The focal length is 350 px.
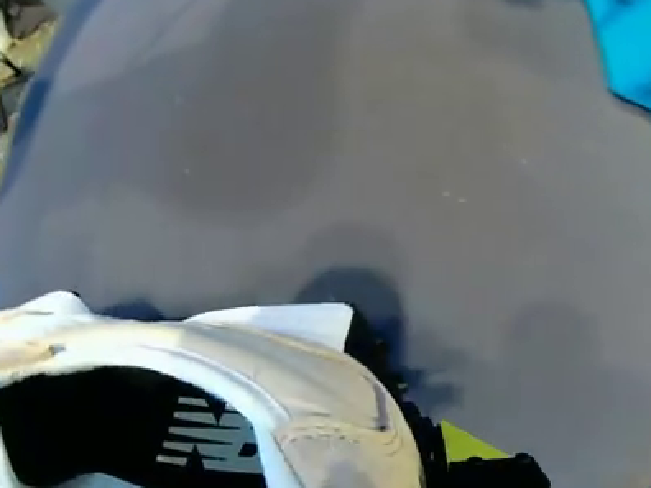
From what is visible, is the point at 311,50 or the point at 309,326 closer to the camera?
the point at 309,326

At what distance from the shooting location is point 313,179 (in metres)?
0.225

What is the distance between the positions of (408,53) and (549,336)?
0.773 feet

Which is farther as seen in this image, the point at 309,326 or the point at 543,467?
the point at 543,467

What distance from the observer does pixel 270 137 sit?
0.232 metres

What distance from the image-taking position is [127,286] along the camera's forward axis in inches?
9.14

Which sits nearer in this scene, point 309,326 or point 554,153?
point 309,326

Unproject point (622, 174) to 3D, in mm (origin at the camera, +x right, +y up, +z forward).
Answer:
(237, 70, 205)

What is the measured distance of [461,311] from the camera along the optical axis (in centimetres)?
20.8

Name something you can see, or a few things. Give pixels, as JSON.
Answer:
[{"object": "collar", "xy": [359, 454]}]

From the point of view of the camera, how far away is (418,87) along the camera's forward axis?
0.226m

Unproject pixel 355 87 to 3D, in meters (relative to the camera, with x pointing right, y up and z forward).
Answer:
(0.016, 0.112, 0.230)

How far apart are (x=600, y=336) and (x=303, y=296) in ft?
0.736

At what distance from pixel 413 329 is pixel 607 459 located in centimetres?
22.4

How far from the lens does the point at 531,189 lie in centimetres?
21.1

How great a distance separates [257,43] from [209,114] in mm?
69

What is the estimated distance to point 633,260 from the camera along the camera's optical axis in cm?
19.7

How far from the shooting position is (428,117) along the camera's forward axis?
8.79 inches
